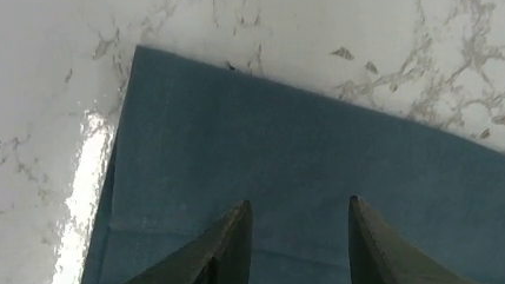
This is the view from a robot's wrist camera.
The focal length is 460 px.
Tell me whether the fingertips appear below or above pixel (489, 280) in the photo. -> Above.
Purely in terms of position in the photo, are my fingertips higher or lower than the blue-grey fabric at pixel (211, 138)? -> Lower.
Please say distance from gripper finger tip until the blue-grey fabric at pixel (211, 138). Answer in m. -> 0.119 m.
